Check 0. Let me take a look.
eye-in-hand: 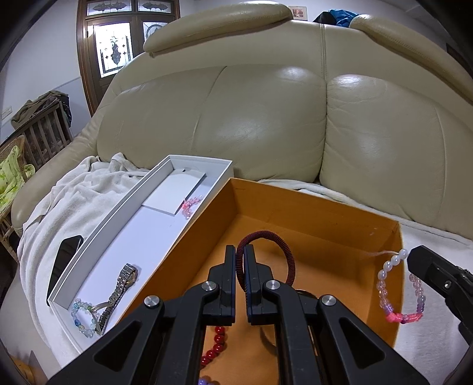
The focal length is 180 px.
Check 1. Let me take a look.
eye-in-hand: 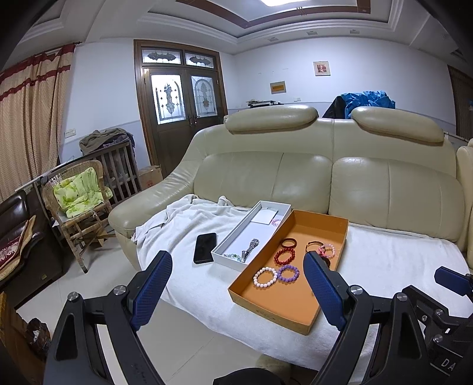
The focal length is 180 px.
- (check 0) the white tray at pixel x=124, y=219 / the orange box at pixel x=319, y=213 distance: 11.1 inches
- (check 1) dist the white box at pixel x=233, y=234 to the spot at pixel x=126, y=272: 39.2 inches
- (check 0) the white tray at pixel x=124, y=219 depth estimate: 10.0 inches
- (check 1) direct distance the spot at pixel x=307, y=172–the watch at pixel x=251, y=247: 16.2 inches
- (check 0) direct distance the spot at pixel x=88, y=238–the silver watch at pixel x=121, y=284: 3.5 inches
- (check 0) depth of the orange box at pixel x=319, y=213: 7.2 inches
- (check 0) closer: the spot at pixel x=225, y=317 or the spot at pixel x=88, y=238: the spot at pixel x=225, y=317
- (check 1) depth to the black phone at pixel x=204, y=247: 23.6 inches
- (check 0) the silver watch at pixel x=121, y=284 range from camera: 6.9 inches
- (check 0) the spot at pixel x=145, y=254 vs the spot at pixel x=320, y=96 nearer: the spot at pixel x=145, y=254
